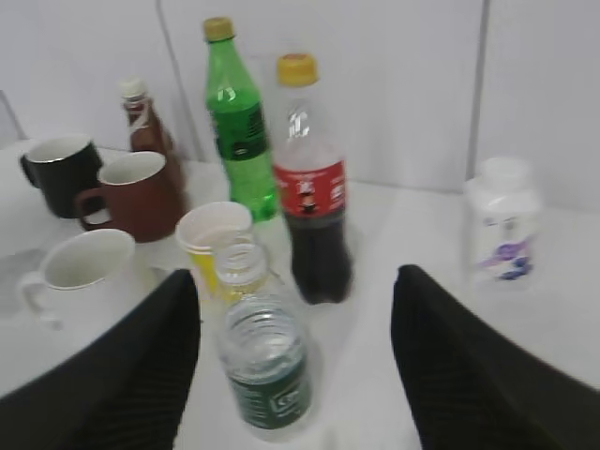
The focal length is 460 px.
[request] Give the depth of point (83,251) relative to the camera.
A: 377 cm
B: 91 cm
C: 45 cm
D: 185 cm
[reply] C
[request] Which has more distance from the camera: point (517,64) or point (331,367)?
A: point (517,64)
B: point (331,367)
[reply] A
[request] Does the camera see point (454,384) at a greater distance than point (383,274)?
A: Yes
B: No
[reply] B
[request] Depth to point (143,399), please.
A: 2 cm
B: 8 cm
C: 5 cm
D: 3 cm
[reply] B
[request] Let me know the depth of point (538,176).
A: 38 cm
B: 57 cm
[reply] B
